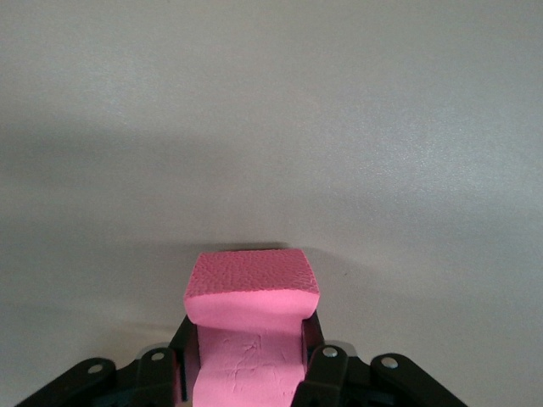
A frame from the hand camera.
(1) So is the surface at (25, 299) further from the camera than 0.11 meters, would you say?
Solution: yep
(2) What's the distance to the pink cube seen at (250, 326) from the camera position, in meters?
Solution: 0.142 meters
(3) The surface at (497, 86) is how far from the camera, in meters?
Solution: 0.203 meters
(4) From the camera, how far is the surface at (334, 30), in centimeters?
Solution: 19.5 centimeters
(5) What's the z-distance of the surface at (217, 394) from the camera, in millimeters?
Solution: 144 millimeters
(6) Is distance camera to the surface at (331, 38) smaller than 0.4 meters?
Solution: yep
